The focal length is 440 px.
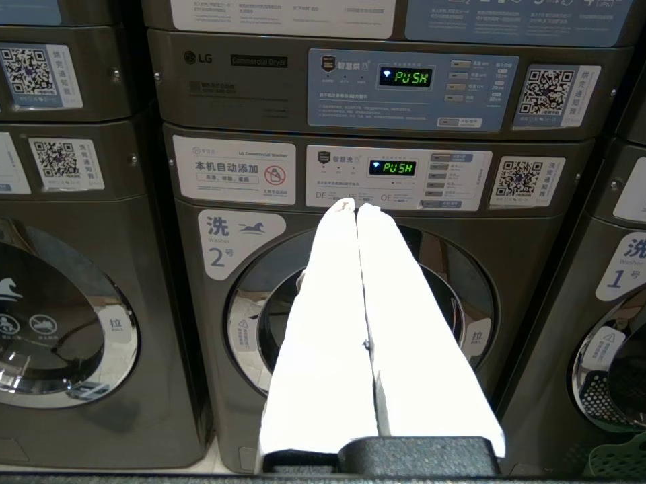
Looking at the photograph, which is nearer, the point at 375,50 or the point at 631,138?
the point at 375,50

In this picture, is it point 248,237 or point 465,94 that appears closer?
point 465,94

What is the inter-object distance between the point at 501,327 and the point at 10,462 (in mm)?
1323

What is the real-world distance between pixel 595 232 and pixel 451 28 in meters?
0.439

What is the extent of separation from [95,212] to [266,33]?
42.4 centimetres

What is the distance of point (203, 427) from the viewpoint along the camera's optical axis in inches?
47.38

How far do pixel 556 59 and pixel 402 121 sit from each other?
21.6cm

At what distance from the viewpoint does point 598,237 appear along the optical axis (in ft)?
2.504

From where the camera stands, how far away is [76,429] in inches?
43.54

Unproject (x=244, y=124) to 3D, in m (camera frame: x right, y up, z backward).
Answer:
(-0.115, 0.173, -0.651)

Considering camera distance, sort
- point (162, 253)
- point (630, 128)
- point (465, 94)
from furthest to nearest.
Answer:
point (162, 253) → point (630, 128) → point (465, 94)

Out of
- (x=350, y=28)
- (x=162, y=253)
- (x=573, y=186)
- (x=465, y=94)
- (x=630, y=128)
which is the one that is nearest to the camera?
(x=350, y=28)

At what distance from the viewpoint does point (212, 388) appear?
103.1 cm

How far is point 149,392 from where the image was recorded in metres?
1.034

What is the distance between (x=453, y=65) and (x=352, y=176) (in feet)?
0.687

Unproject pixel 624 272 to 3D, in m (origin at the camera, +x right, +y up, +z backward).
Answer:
(0.526, -0.054, -0.779)

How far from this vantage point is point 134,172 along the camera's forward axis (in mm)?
734

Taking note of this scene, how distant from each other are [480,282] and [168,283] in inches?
23.76

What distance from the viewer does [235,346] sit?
925 millimetres

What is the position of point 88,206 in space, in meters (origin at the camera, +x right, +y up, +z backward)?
(-0.398, 0.061, -0.746)

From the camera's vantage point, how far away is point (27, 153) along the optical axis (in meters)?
0.682

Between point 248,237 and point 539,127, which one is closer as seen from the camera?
point 539,127

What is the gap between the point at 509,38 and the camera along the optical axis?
58.3 centimetres
